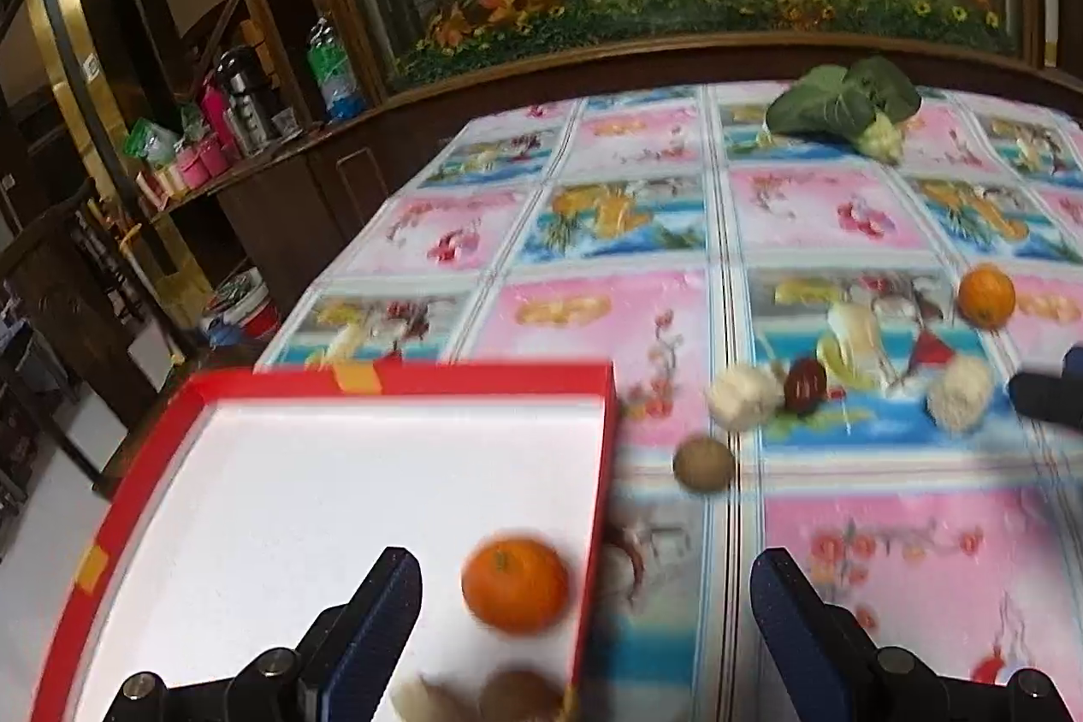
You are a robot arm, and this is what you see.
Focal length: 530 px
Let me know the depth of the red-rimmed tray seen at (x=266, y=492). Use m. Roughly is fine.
0.22 metres
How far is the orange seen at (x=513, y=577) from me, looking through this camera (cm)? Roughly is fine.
15 centimetres
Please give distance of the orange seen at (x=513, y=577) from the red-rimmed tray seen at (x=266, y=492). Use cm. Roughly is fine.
15 centimetres
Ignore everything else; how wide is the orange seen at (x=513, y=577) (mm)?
32 millimetres
